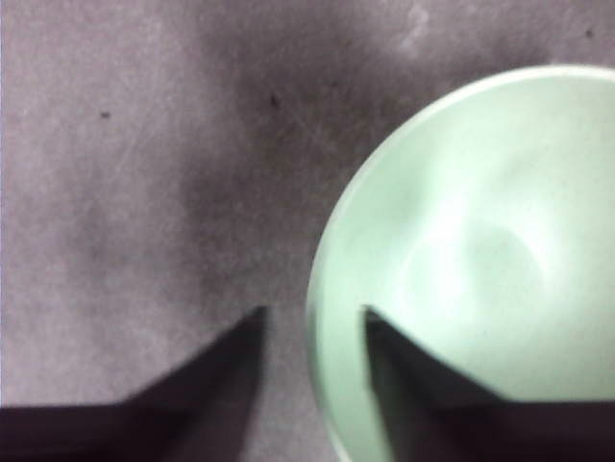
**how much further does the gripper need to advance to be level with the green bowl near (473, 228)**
6 cm.

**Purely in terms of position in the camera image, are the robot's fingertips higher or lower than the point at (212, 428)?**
In the camera image, the robot's fingertips appear higher than the point at (212, 428).

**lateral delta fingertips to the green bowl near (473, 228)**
It's 7 cm to the right.

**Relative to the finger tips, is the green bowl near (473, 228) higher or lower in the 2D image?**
The green bowl near (473, 228) is higher in the 2D image.

